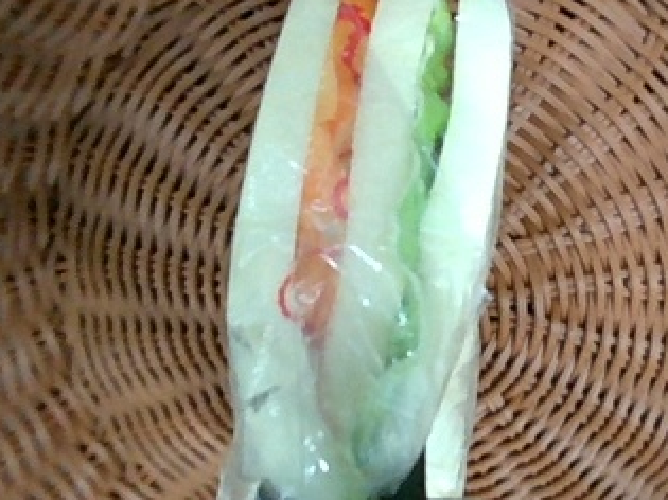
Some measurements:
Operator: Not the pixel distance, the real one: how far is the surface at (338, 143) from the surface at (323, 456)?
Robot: Approximately 55 mm
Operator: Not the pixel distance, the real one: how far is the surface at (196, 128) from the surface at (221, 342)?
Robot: Approximately 65 mm
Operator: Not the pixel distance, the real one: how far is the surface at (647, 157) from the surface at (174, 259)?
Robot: Approximately 143 mm
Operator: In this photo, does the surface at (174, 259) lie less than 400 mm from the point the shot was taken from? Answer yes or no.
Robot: Yes
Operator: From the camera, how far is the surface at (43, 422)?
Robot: Approximately 270 mm
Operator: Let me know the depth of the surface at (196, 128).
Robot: Approximately 247 mm
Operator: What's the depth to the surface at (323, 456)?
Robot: Approximately 132 mm
